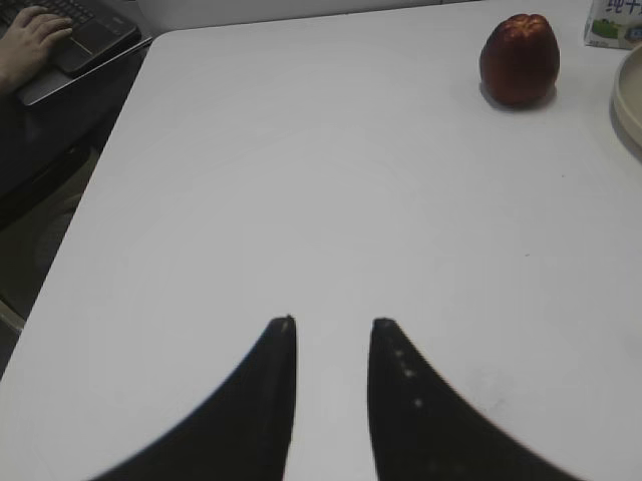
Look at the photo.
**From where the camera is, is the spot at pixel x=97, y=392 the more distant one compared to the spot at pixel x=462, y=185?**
no

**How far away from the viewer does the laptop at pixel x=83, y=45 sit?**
27.3 inches

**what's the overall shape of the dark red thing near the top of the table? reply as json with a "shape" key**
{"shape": "round"}

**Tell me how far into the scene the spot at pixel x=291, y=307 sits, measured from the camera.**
14.4 inches

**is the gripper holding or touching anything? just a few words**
nothing, it's empty

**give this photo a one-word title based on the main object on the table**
apple

